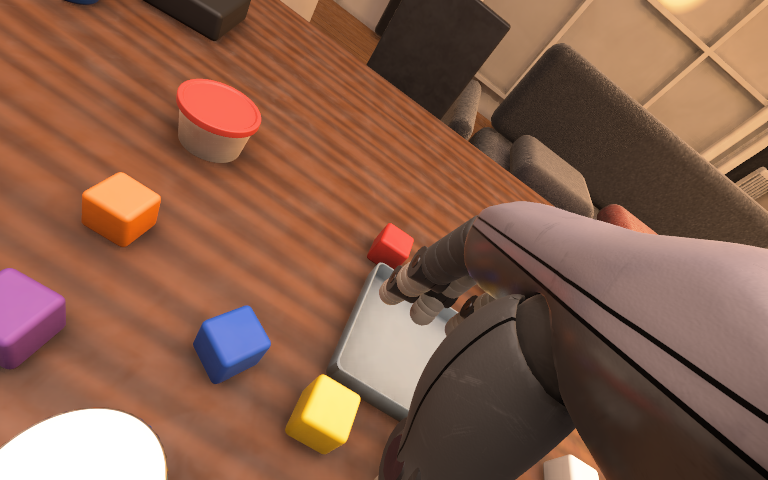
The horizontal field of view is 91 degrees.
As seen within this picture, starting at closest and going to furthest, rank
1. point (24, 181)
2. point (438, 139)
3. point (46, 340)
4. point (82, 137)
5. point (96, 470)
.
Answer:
1. point (96, 470)
2. point (46, 340)
3. point (24, 181)
4. point (82, 137)
5. point (438, 139)

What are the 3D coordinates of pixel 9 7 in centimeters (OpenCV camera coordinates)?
(-44.5, -27.6, 45.2)

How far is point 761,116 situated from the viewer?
2960 millimetres

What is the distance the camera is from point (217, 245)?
40.4 cm

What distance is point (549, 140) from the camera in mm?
2419

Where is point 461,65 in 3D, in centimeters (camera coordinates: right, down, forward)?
(31.3, -70.4, 153.4)

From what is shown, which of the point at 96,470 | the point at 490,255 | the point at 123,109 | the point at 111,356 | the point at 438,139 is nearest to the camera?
the point at 490,255

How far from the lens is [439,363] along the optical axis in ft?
0.270

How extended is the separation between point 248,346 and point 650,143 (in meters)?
2.690

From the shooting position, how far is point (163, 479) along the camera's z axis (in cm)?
14.9

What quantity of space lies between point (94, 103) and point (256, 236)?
237mm

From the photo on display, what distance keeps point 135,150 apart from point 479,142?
221.7 cm

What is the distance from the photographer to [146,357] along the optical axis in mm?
306

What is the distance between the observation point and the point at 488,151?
226.6cm

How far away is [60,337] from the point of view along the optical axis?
0.935 feet

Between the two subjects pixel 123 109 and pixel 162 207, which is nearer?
pixel 162 207

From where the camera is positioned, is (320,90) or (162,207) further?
(320,90)

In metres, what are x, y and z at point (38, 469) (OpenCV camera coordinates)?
(-0.121, 0.081, 0.134)

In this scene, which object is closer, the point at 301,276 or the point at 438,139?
the point at 301,276

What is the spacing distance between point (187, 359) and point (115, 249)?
12.3cm

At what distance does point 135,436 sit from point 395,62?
166.4 centimetres

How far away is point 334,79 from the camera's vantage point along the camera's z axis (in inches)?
31.04

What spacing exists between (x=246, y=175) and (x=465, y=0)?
4.282ft
